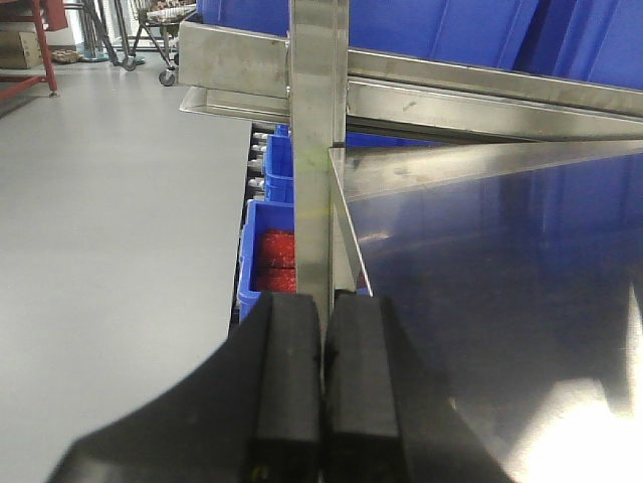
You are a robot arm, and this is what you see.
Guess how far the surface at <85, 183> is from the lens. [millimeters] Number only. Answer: 2095
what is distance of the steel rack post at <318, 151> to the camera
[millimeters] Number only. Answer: 567
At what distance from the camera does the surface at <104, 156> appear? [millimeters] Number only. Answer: 2369
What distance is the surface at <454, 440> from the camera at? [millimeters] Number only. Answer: 70
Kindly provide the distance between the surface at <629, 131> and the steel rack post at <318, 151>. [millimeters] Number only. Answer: 396
